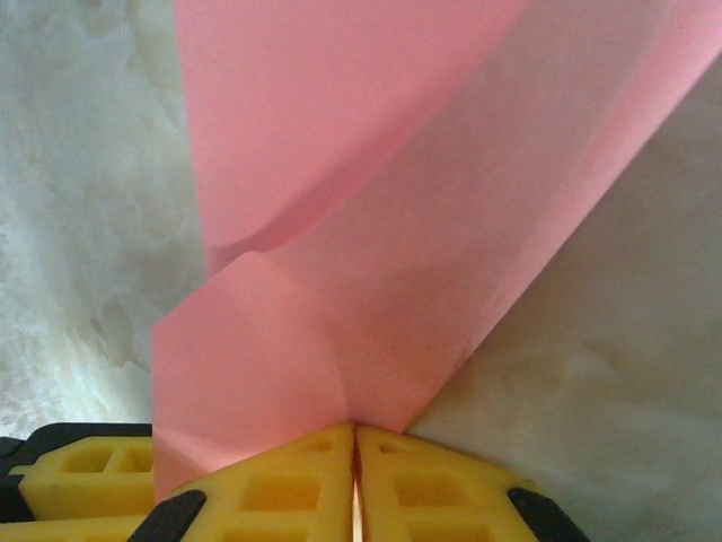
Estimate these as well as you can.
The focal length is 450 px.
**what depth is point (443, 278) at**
6.7 cm.

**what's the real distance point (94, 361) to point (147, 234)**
9.3 cm.

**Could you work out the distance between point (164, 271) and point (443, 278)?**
9.2 cm.

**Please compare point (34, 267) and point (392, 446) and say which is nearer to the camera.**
Point (392, 446).

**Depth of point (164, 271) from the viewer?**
12.7 cm.

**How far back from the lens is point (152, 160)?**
11.6 cm.

